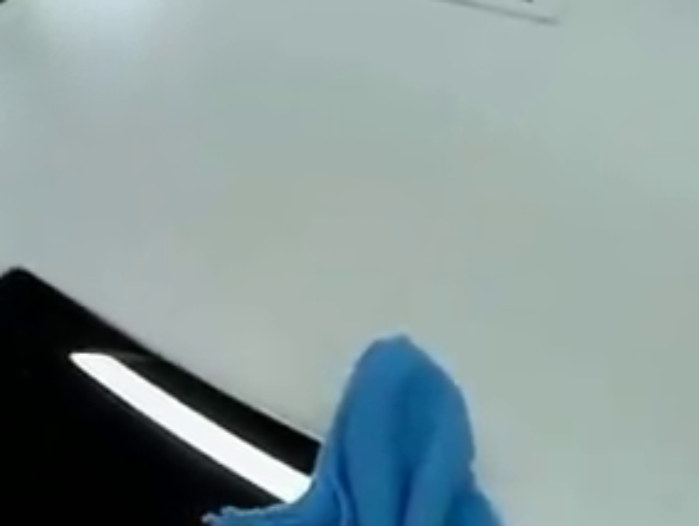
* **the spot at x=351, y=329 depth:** 6.6 inches.
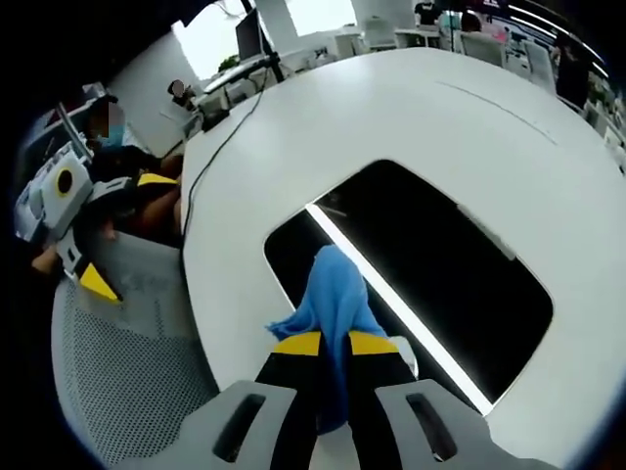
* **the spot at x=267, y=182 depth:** 9.0 inches.
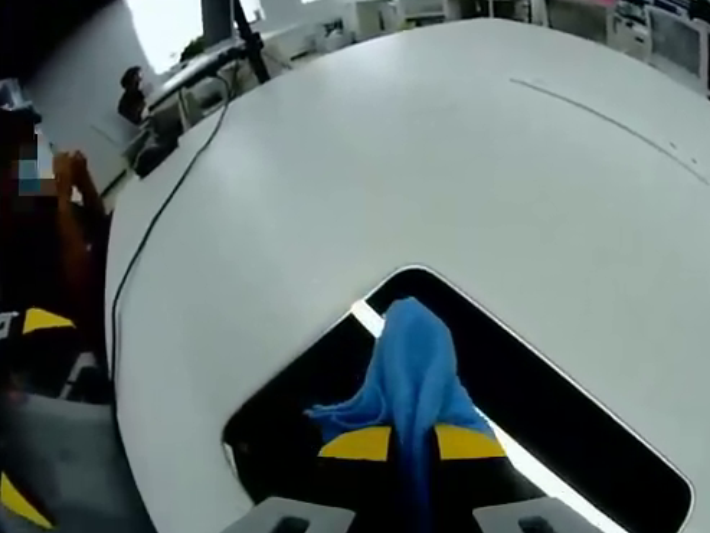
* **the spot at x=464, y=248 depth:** 6.7 inches.
